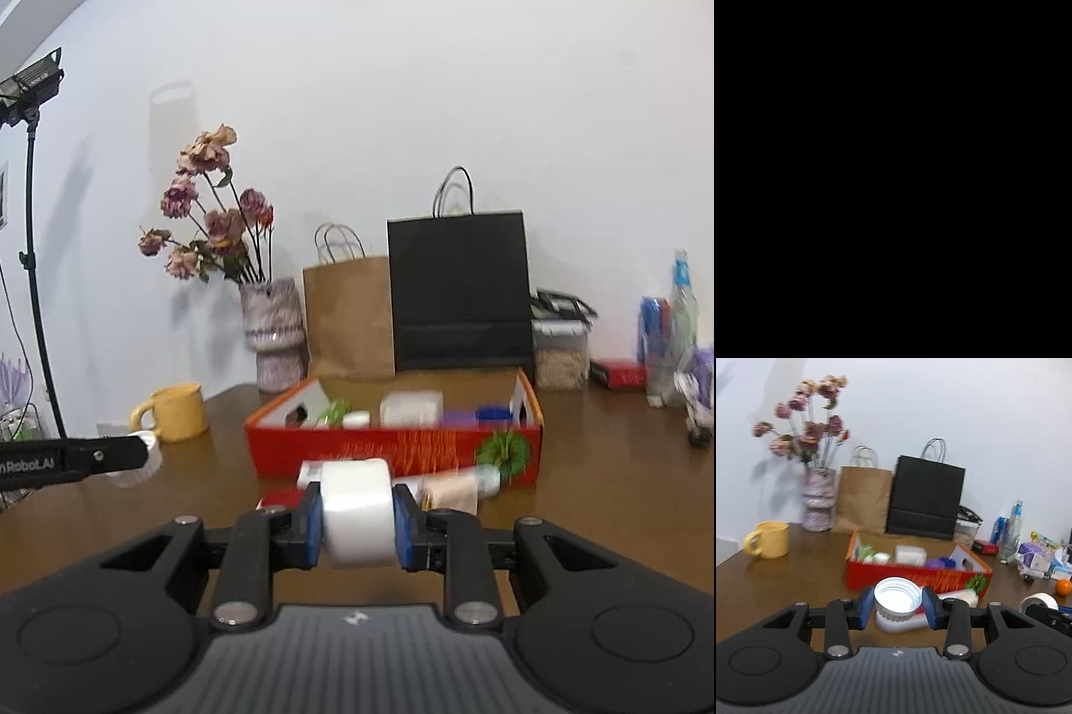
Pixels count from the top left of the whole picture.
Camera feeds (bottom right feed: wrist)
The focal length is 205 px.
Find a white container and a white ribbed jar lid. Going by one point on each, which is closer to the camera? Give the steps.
White container: at (910, 554), depth ≈ 57.3 cm
White ribbed jar lid: at (898, 602), depth ≈ 13.8 cm
Compare the depths: 13.8 < 57.3
Closer: white ribbed jar lid
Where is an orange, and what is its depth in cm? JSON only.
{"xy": [1063, 587], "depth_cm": 48.8}
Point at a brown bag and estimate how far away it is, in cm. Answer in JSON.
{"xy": [863, 500], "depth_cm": 75.2}
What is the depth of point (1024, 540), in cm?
91.9
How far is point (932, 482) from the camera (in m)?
0.708
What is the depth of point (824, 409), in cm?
68.5
